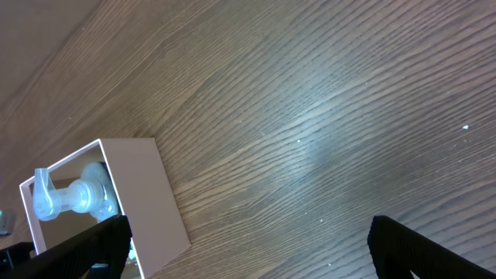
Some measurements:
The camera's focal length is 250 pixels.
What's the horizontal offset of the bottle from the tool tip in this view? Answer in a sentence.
Centering the tool tip on the bottle calls for a sideways translation of 19.2 centimeters to the left.
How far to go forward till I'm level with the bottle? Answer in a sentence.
Along where the gripper points, the separation between its tips and the bottle is 17.3 centimeters.
